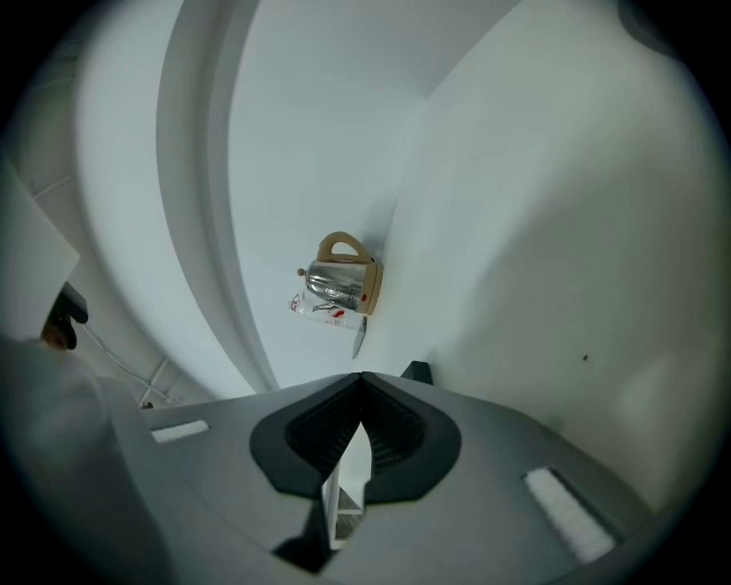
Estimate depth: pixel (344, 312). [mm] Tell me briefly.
In camera coordinates, pixel (344, 312) has a depth of 647 mm.
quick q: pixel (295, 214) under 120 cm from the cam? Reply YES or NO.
YES.
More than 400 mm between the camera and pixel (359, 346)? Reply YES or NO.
YES.
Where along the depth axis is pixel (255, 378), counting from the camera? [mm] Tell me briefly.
Relative to the camera, pixel (255, 378) sits at a depth of 1308 mm.
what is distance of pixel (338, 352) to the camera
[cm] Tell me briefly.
From the viewpoint of this photo, pixel (338, 352) is 98.8 cm away.
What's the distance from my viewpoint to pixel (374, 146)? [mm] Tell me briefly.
Seen from the camera, pixel (374, 146) lies at a depth of 365 mm.
